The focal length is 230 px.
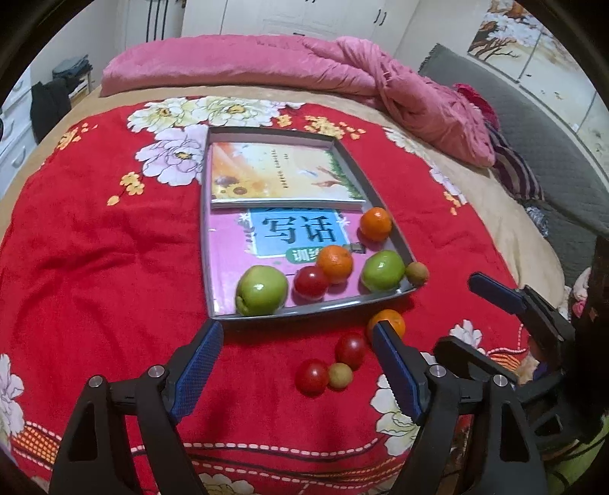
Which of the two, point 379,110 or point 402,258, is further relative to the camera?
point 379,110

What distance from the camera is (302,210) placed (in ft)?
0.947

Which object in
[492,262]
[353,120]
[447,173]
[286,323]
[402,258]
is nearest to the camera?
[286,323]

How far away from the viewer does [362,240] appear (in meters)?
0.292

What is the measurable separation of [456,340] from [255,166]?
0.304 metres

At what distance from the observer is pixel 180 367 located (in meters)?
0.075

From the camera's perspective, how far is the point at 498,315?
288mm

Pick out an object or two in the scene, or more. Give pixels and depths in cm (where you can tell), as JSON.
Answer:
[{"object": "pink quilt", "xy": [343, 69], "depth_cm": 59.1}, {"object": "tomato", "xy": [311, 282], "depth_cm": 20.8}, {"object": "grey tray", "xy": [206, 229], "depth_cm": 21.7}, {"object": "red floral blanket", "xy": [95, 267]}, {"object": "small brown fruit", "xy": [417, 273], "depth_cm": 22.4}]

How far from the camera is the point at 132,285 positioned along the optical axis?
7.27 inches

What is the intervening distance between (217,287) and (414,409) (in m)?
0.186

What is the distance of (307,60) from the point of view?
0.562 meters

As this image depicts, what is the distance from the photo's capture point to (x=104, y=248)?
188 millimetres

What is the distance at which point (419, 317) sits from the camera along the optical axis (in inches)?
9.81

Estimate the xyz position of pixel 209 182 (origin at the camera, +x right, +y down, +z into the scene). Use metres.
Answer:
(-0.112, -0.096, 0.265)

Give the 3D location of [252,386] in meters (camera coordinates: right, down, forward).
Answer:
(-0.039, 0.103, 0.170)

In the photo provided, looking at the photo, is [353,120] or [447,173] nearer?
[353,120]

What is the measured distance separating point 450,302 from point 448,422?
274 mm

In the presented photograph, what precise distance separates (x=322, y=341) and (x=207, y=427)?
0.129m
